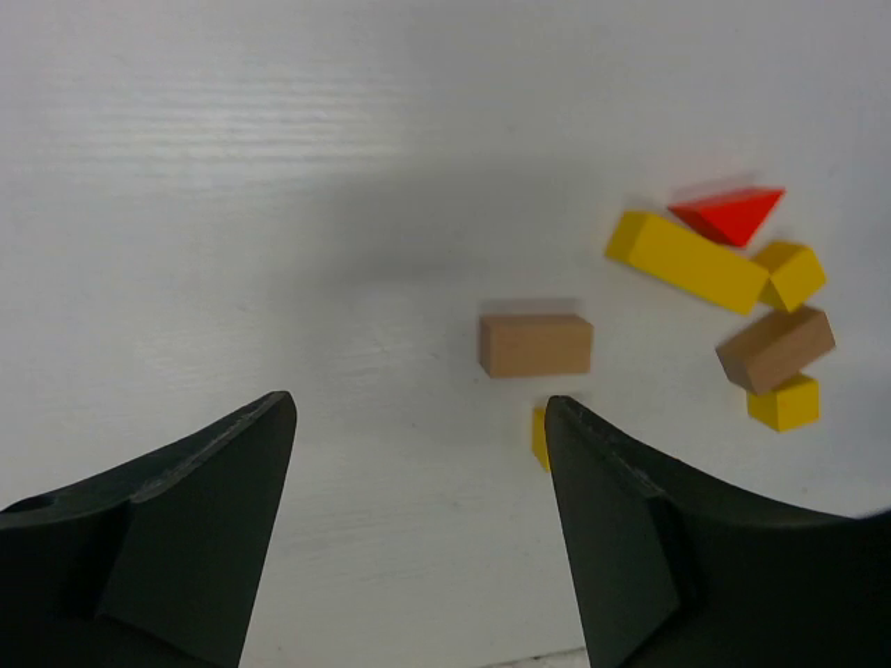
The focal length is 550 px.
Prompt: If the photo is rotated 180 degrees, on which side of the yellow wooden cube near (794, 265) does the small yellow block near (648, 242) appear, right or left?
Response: right

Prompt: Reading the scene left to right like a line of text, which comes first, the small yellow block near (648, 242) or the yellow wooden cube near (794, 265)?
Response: the small yellow block

